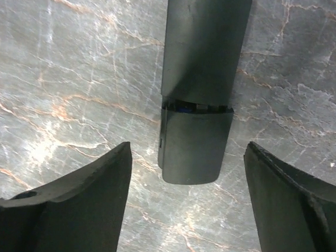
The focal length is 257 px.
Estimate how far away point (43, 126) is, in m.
0.178
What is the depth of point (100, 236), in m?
0.097
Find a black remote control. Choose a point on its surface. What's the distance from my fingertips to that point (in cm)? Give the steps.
Where the fingertips would meet: pixel (188, 146), depth ≈ 15.0 cm
Black remote control: pixel (204, 52), depth ≈ 12.5 cm
Forward = object depth - fingertip depth = 12.5 - 15.0 = -2.5 cm
Right of the fingertips ≈ 0.8 cm
Down from the fingertips ≈ -4.9 cm
Total distance = √(forward² + right² + down²) = √((-2.5)² + 0.8² + (-4.9)²) = 5.6 cm
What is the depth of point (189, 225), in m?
0.210
